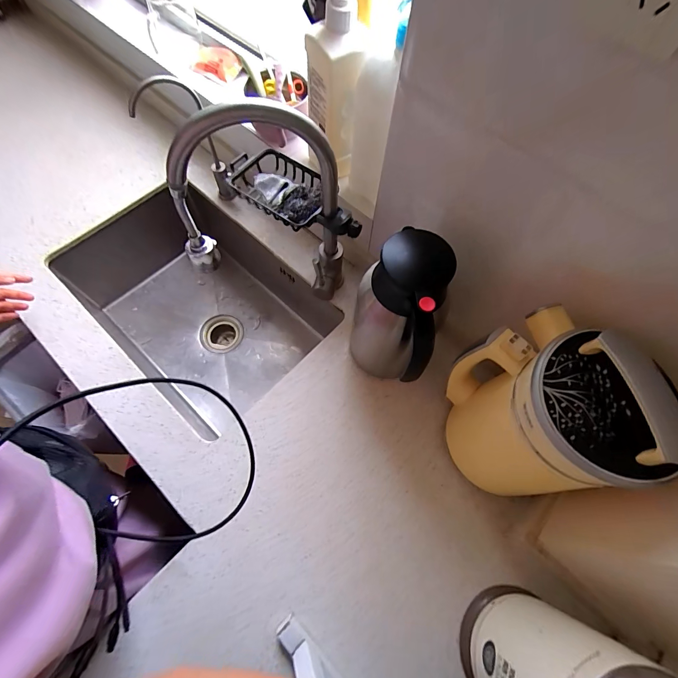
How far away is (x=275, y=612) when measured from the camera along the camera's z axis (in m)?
0.51

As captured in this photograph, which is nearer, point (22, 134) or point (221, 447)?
point (221, 447)

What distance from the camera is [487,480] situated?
21.66 inches

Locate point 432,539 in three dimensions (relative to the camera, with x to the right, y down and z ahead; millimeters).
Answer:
(148, 318, 559)

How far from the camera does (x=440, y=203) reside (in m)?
0.60

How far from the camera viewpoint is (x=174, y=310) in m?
0.94

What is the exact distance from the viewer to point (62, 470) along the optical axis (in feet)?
1.45

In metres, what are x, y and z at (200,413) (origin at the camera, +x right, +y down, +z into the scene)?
(-0.329, 0.176, 0.838)

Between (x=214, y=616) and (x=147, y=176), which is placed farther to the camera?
(x=147, y=176)

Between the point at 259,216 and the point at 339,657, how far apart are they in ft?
2.71

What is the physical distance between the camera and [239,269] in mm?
1003

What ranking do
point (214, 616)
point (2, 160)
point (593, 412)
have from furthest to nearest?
point (2, 160)
point (214, 616)
point (593, 412)

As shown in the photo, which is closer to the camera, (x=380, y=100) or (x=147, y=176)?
(x=380, y=100)

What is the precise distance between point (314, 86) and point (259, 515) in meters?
0.68

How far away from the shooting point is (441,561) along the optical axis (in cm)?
54.8

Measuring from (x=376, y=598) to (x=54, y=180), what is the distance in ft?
3.52

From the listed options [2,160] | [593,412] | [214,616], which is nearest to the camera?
[593,412]

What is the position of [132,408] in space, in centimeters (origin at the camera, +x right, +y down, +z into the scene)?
(-36.2, 12.1, 61.9)

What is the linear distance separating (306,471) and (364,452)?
0.10 metres

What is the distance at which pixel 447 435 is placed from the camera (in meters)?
0.61

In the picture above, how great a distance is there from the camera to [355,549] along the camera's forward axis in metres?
0.55

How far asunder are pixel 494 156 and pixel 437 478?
1.645 feet

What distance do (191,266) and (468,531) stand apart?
914 mm
